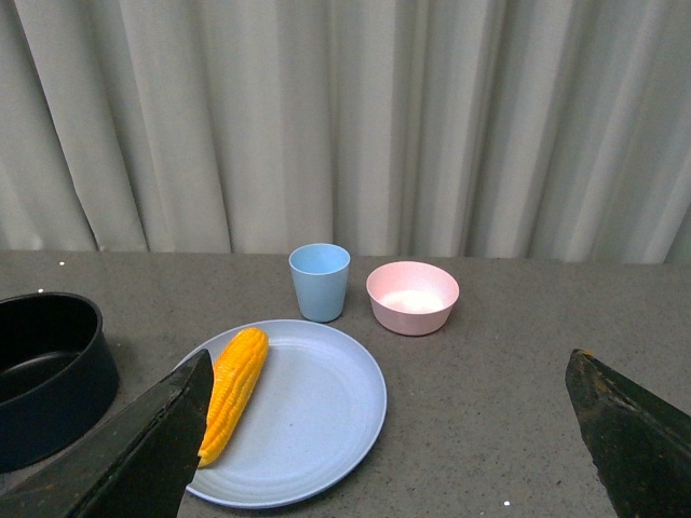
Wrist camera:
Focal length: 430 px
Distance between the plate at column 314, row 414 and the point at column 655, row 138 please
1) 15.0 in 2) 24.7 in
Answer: 2
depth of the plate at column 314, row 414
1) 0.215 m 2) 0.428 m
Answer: 2
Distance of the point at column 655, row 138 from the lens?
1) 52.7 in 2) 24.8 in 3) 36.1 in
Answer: 2
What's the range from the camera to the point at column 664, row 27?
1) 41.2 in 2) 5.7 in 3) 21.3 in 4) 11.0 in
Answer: 3
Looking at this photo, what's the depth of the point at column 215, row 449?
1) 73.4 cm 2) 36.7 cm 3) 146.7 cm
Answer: 2
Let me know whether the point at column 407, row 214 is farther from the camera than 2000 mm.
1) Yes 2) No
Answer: 2
